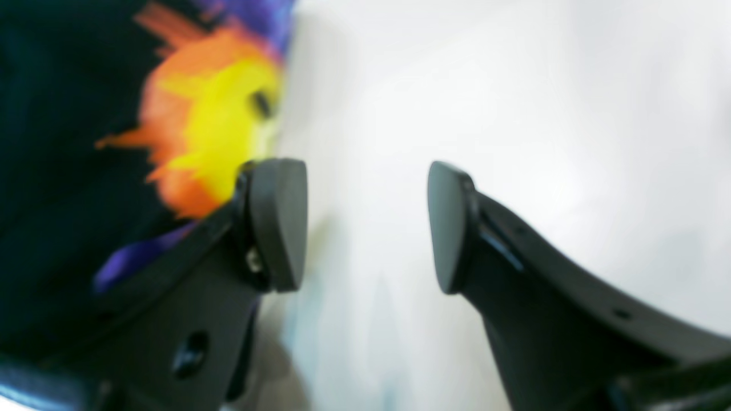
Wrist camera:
When point (448, 285) and point (476, 382) are compared by distance to the camera, the closer is point (448, 285).
In this image, the depth of point (418, 285) is roughly 0.166 meters.
The distance between the lens and point (473, 337) is 0.161 meters.
The camera is separated from point (433, 361) by 0.160 meters.
In the comparison between point (344, 274) and point (465, 248), the closer to the camera is point (465, 248).
